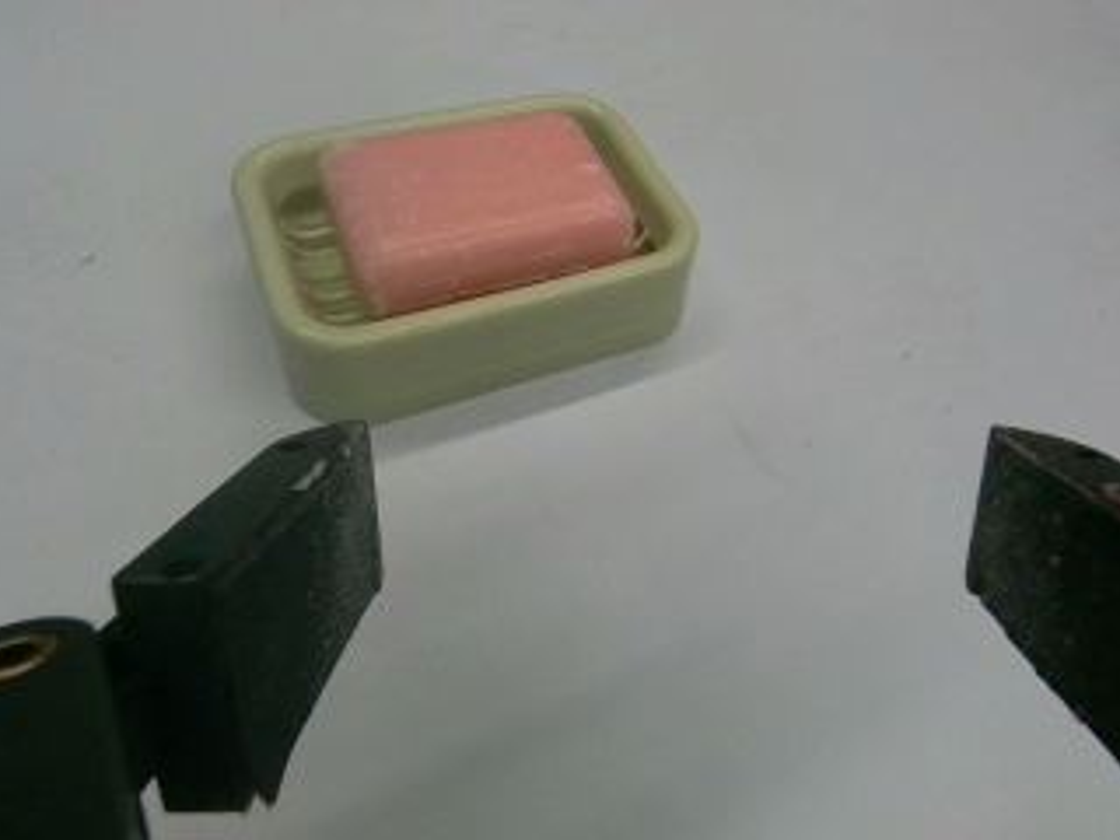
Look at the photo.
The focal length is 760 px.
At its longest, the pink soap bar measures roughly 0.074 m.
The direct distance between the soap dish at (383, 369) and the pink soap bar at (481, 208) works out to 0.049 m.
